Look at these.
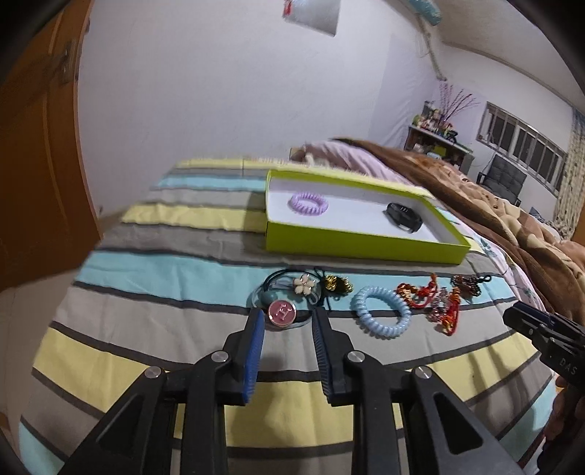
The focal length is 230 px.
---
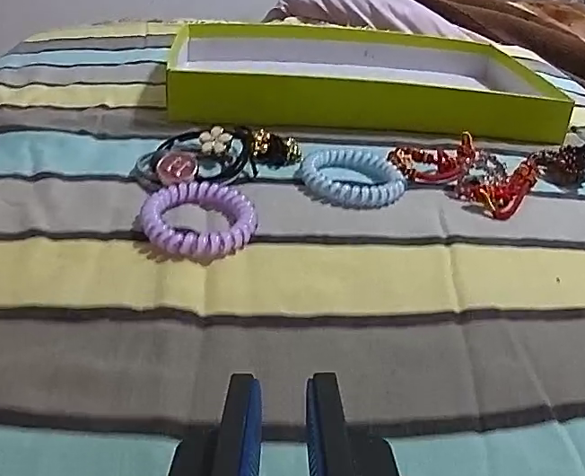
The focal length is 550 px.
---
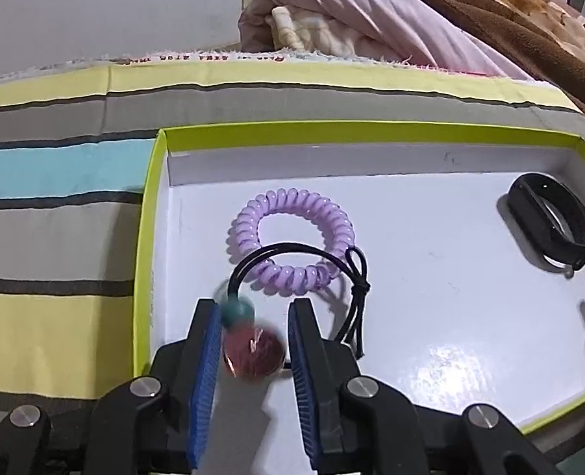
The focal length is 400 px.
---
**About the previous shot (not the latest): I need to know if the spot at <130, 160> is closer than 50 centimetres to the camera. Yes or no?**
yes

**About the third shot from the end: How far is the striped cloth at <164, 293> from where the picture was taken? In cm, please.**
16.3 centimetres

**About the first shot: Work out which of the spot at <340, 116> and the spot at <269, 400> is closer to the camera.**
the spot at <269, 400>

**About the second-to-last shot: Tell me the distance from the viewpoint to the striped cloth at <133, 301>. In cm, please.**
19.5 centimetres

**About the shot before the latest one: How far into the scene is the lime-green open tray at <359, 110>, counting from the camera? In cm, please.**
33.7 centimetres

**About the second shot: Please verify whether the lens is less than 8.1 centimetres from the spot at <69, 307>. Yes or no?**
no

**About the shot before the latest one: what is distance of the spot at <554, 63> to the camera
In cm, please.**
75.9 centimetres

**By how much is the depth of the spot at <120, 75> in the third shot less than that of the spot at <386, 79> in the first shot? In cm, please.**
111.4 centimetres

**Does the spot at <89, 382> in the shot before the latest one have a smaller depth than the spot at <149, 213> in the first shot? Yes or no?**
yes

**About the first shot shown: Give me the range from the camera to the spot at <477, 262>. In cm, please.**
26.7 centimetres

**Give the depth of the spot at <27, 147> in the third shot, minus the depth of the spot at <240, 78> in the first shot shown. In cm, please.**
-72.1 centimetres

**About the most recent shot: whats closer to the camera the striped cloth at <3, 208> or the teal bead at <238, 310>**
the teal bead

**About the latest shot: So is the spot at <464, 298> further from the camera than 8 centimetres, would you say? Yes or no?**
yes

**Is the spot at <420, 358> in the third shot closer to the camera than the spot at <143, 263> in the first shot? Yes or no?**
yes

